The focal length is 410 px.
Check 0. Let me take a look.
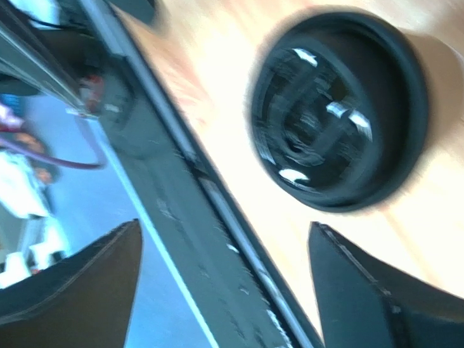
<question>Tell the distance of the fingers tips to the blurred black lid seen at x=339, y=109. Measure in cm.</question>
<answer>6.5 cm in a straight line.</answer>
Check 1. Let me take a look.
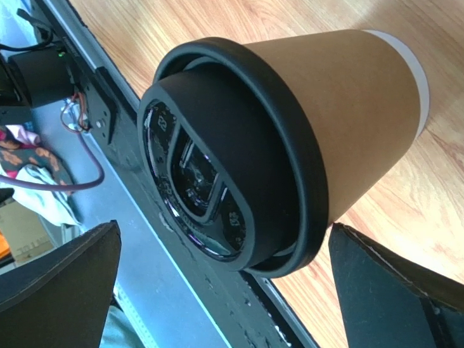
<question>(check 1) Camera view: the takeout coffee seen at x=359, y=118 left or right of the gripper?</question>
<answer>Going by the photo, right.</answer>
